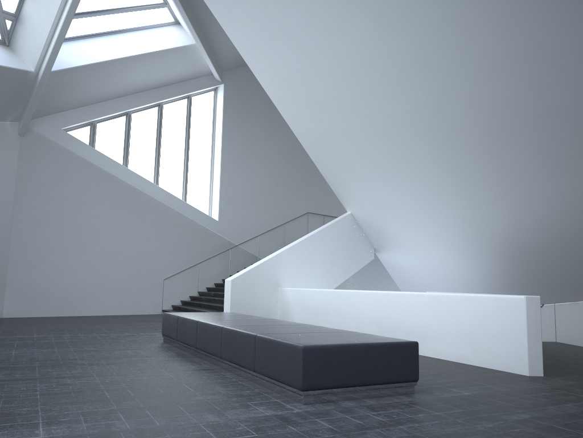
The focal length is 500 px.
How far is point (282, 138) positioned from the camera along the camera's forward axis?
23.6 m

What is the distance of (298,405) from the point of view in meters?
4.90

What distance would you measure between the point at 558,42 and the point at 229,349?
5.84 meters

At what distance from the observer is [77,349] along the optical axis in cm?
847

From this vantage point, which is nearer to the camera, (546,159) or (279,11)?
(546,159)

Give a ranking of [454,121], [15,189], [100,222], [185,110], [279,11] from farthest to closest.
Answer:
[185,110]
[100,222]
[15,189]
[279,11]
[454,121]

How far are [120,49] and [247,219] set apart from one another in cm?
849

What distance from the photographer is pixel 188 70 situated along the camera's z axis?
19613mm

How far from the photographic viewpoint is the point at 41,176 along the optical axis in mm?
16110

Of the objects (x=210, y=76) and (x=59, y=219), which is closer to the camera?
(x=59, y=219)

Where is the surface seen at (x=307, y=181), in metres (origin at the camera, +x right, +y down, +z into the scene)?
(0.79, -1.81, 24.48)

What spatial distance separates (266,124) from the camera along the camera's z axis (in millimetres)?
22915

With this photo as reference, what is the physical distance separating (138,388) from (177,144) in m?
15.9

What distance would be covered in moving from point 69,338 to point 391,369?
7.29 m

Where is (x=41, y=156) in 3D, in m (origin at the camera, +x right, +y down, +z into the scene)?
(-8.00, -2.00, 16.18)

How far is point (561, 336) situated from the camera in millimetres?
11726

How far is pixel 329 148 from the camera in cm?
1445

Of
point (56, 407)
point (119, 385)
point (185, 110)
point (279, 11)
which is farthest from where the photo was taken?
point (185, 110)

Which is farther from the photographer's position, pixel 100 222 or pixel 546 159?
pixel 100 222

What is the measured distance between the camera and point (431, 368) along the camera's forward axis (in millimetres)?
7371

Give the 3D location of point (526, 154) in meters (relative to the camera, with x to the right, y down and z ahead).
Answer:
(4.01, -1.09, 8.63)

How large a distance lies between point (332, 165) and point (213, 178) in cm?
750

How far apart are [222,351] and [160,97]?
47.8 ft
